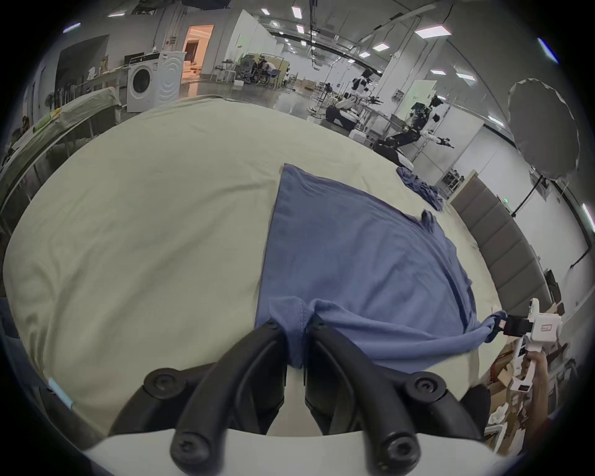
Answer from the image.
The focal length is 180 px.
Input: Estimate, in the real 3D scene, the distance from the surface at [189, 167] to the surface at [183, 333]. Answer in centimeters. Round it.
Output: 28
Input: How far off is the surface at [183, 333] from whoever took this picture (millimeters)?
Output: 129
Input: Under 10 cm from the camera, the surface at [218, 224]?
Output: Nope.
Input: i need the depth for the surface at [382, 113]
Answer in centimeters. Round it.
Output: 283
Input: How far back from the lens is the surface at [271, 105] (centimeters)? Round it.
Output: 289
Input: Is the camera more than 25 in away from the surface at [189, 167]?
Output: Nope.
